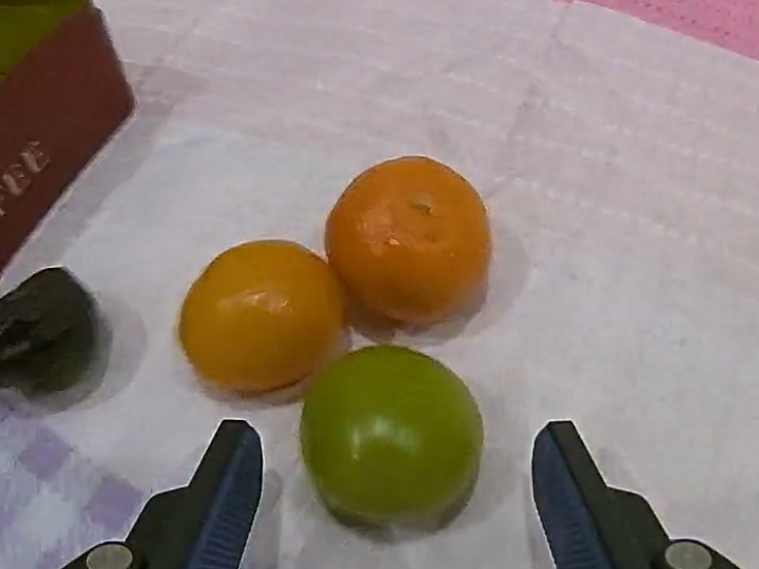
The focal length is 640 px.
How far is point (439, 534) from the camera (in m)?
0.129
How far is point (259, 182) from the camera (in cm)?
19.6
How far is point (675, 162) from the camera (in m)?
0.190
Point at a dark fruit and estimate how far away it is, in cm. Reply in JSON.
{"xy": [32, 329], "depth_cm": 13.5}
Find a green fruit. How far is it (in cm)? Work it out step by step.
Location: (390, 436)
Edges: (300, 427), (482, 449)
Size in pixels = √((482 − 300)² + (449 − 427)²) = 183 px
Real size ≈ 3.5 cm
Distance from the camera = focal length × real size ÷ size in pixels = 640 × 3.5 ÷ 183 = 12.2 cm
